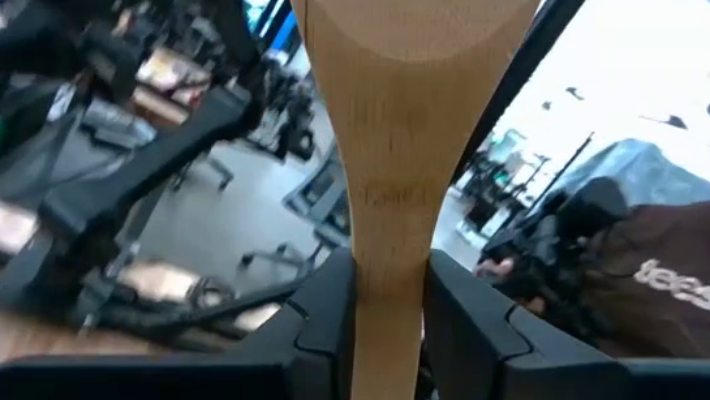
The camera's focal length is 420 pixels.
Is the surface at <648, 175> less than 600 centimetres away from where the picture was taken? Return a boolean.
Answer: True
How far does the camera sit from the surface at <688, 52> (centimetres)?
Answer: 329.2 centimetres.
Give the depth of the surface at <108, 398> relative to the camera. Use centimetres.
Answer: 3.5 centimetres.
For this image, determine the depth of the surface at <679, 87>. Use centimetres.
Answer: 336.8 centimetres.
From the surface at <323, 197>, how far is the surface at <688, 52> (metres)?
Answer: 3.113 metres.
